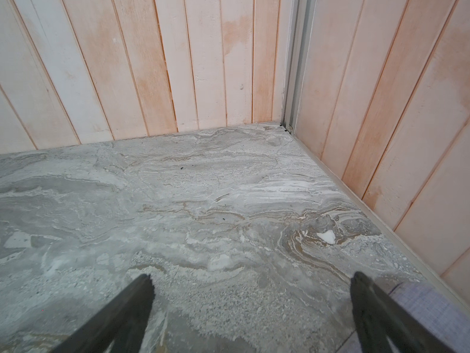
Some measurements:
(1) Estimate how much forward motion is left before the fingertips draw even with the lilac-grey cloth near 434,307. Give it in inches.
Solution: ~1.2 inches.
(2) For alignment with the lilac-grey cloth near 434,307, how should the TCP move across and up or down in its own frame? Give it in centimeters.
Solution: 14.5 centimeters to the right, 7.0 centimeters down.
